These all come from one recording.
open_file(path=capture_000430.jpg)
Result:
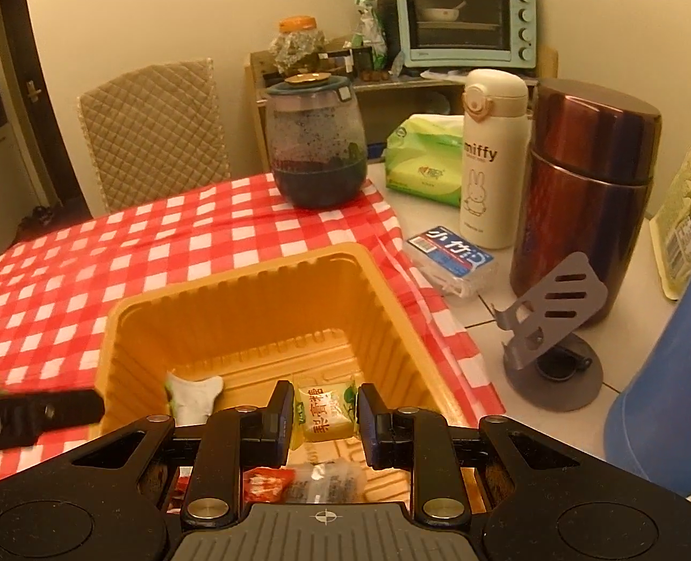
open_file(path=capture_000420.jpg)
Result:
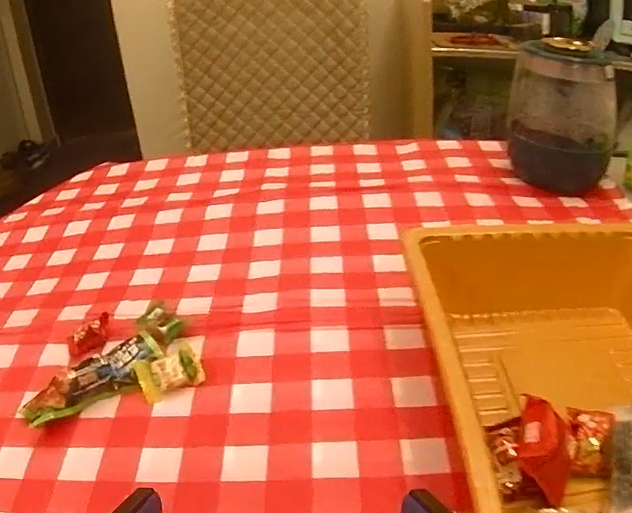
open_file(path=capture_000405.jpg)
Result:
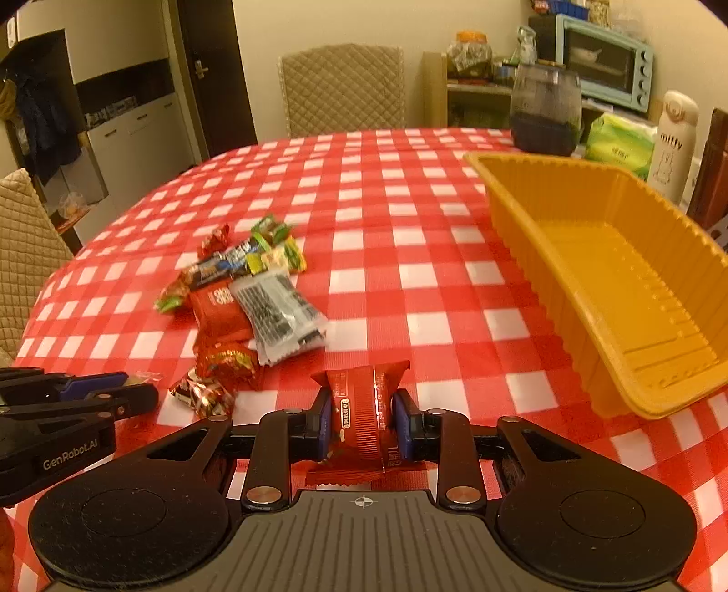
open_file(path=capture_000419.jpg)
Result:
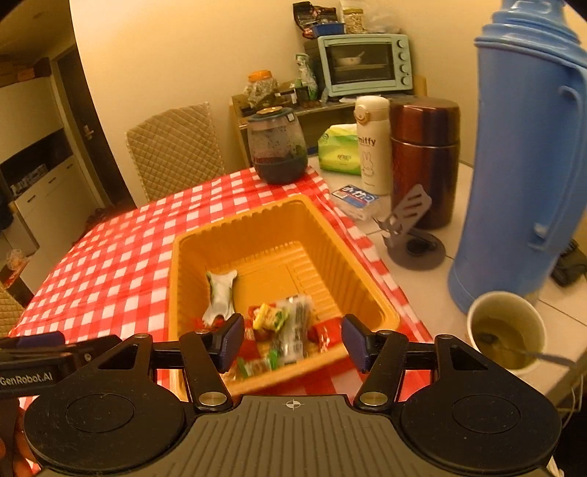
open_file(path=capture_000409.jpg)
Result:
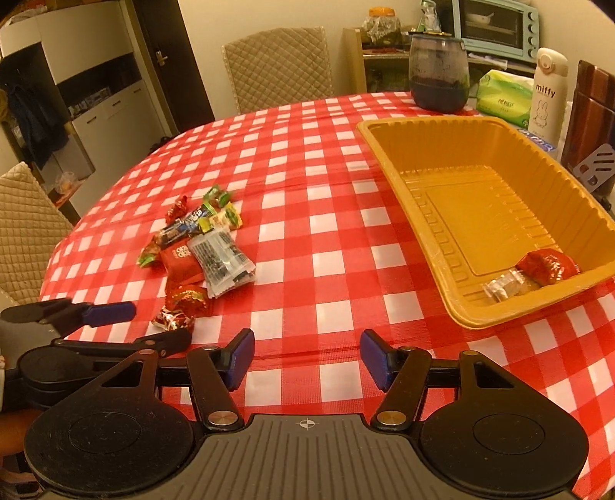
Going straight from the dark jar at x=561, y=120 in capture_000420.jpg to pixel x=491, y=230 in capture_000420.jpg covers 0.236 m.
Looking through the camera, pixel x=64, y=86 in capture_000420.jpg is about 3.061 m away.
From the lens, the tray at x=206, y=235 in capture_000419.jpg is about 0.392 m away.
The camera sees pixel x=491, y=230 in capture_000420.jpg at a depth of 0.431 m.
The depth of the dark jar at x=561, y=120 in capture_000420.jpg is 0.582 m.
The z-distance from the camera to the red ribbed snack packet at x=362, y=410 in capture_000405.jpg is 0.120 m.
